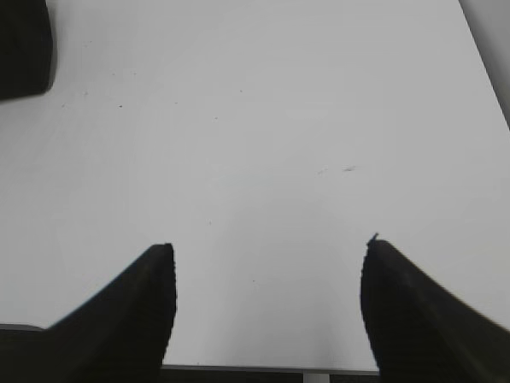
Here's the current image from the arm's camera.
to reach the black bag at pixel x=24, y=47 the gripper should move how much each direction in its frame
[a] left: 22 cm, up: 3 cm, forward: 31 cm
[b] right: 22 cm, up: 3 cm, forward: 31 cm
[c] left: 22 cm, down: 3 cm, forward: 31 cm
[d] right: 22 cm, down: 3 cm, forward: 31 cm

[a] left: 22 cm, up: 3 cm, forward: 31 cm

